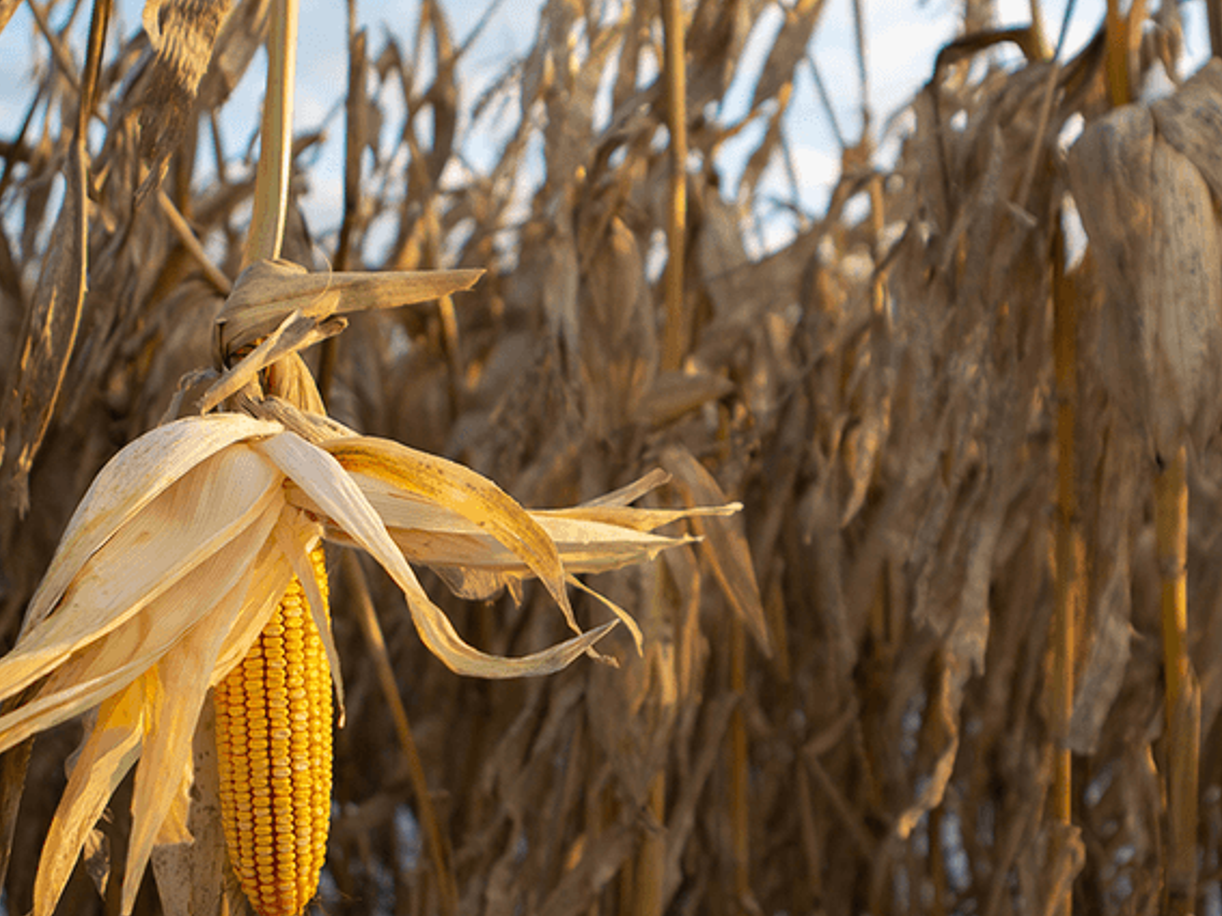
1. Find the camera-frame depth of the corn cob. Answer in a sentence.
In camera coordinates, the corn cob has a depth of 66.7 cm.
